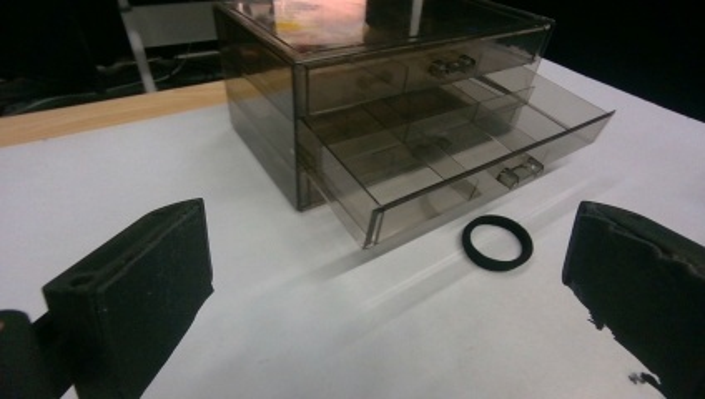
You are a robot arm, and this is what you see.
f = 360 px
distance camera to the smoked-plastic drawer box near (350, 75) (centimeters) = 20.8
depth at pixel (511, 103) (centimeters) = 31.3
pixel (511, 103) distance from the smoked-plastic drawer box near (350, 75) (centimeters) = 17.5
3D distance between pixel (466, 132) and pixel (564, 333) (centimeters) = 16.6
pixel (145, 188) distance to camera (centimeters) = 25.9
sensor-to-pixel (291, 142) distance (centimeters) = 21.7
